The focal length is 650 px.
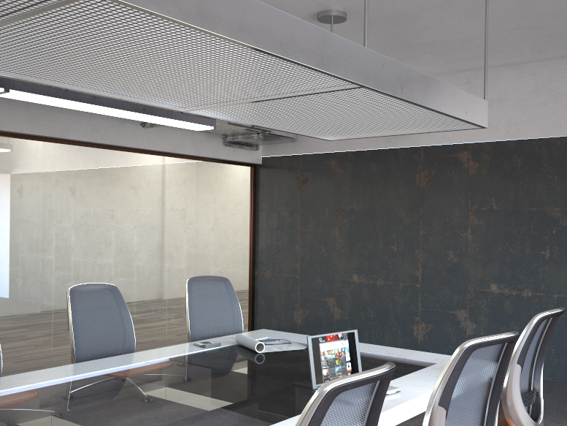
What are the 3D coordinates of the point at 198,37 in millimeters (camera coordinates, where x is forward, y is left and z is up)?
(2579, 333, 690)

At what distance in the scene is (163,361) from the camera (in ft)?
12.8

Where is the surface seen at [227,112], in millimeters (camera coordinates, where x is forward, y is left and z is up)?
(4266, 367, 659)

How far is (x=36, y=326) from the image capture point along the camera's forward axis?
6.62 metres

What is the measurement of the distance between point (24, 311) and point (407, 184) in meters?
4.47

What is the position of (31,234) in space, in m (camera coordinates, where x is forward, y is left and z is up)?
(6.59, 2.54, -0.22)

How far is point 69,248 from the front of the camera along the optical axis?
6.93 metres

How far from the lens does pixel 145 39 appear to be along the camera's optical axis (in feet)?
8.61

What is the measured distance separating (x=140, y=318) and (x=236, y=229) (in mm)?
1962

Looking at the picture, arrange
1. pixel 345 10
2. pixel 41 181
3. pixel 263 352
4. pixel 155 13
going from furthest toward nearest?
pixel 41 181 > pixel 345 10 > pixel 263 352 > pixel 155 13

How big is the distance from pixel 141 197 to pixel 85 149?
36.3 inches

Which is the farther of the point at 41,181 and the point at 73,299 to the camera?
the point at 41,181

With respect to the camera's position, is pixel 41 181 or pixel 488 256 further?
pixel 488 256

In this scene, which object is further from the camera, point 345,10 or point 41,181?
point 41,181

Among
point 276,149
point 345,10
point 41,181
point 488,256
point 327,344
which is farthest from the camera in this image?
point 276,149

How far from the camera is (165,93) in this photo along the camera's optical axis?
369cm

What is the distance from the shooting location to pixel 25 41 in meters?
2.69

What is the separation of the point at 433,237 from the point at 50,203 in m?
4.25

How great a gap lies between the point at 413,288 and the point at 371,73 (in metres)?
4.75

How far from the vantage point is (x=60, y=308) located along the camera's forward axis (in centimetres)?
684

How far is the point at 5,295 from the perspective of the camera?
6.37 m

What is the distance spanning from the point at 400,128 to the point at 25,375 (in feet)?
9.93

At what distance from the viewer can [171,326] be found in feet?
26.4
